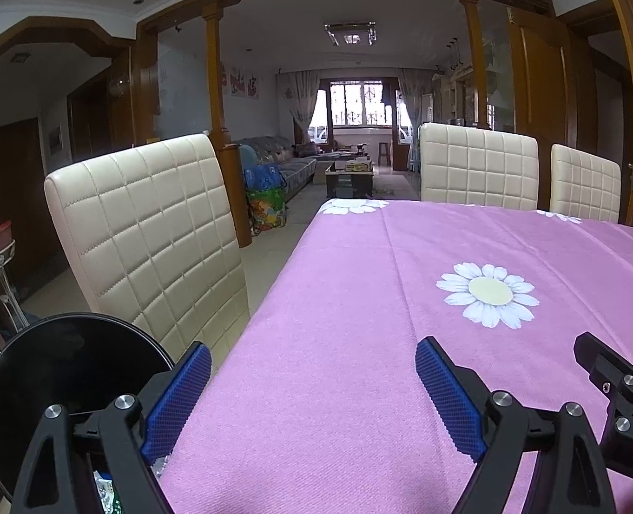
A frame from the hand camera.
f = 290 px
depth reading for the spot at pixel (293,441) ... 15 centimetres
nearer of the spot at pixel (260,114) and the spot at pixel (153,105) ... The spot at pixel (153,105)
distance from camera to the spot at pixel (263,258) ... 217 centimetres
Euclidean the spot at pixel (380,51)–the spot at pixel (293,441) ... 513 centimetres
